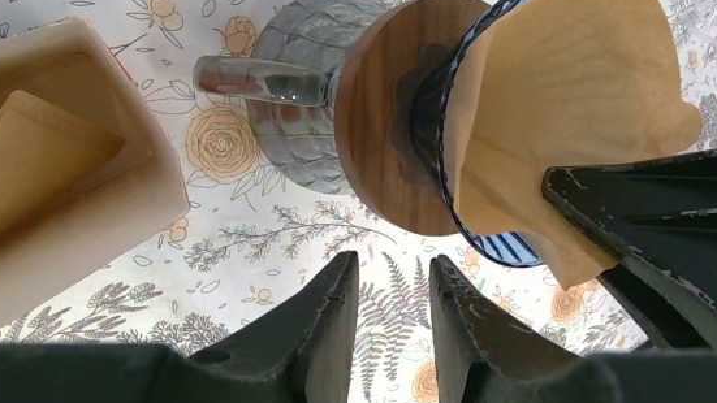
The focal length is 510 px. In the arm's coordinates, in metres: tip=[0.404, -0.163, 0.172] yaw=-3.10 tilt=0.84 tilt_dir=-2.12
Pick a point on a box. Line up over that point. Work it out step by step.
Box: pixel (30, 271)
Going straight down, the gripper lands at: (245, 183)
Offset right in the picture ≈ -0.091 m
Offset up in the picture ≈ -0.001 m
Picture right, in the arm's axes = (cos(yaw), sin(yaw)) = (cos(-3.10), sin(-3.10)) = (-0.999, -0.042)
Picture up, in the arm's axes = (-sin(yaw), cos(yaw)) = (0.042, -0.999)
Move = offset right × picture right + offset up × picture up = -0.091 × (-0.999, -0.042) + (-0.001) × (0.042, -0.999) = (0.091, 0.005) m
Goal = tip + move = (0.404, -0.163) + (0.091, 0.005) = (0.495, -0.158) m
Length of the move = √(0.091² + 0.005²) = 0.091 m
Lined up already (within 0.02 m)? 0.091 ≥ 0.02, so no
